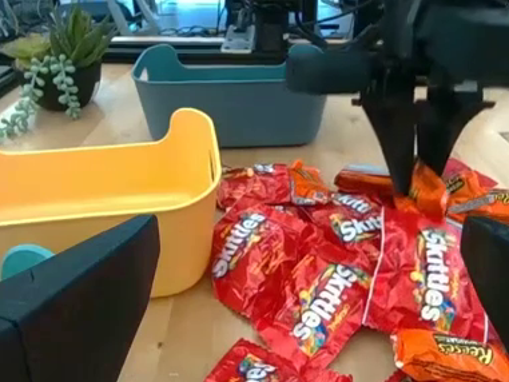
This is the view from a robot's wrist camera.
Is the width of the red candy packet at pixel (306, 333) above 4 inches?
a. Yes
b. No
b.

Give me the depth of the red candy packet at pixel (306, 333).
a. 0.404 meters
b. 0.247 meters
b.

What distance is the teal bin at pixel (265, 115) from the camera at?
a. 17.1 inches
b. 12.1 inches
a.

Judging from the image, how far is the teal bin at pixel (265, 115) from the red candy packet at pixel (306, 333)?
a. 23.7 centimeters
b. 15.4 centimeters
a.

